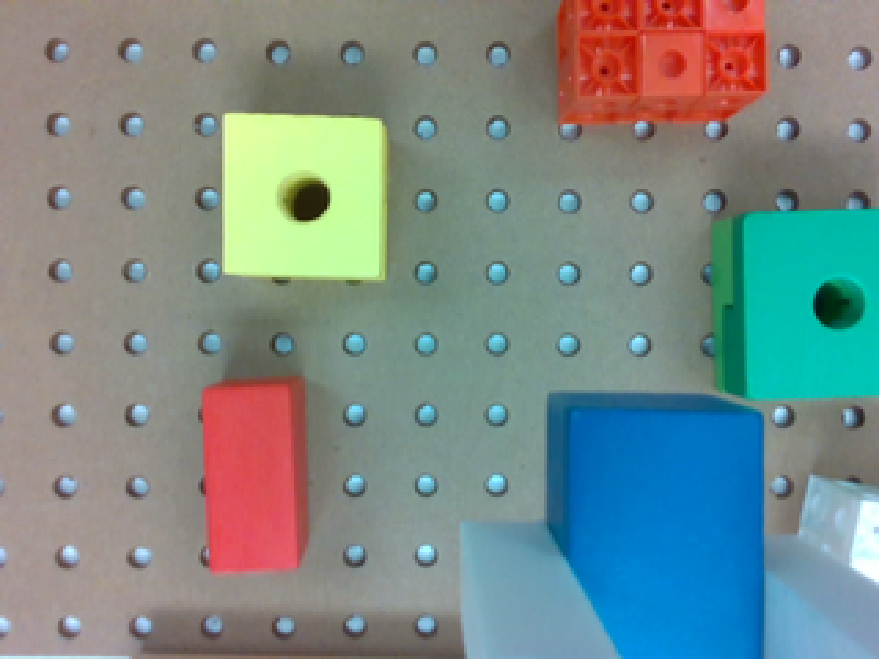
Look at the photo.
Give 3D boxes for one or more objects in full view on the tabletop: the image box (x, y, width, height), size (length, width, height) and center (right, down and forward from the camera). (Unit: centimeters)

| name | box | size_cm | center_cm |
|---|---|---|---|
| red rectangular block | [560, 33, 80, 91] | [2.2, 2.1, 3.9] | [5.0, -8.0, 27.6] |
| red rectangular block | [203, 379, 105, 195] | [6.0, 3.0, 3.1] | [-5.9, 4.6, 28.3] |
| yellow block | [222, 113, 165, 167] | [5.1, 5.0, 3.2] | [-4.2, -4.2, 28.0] |

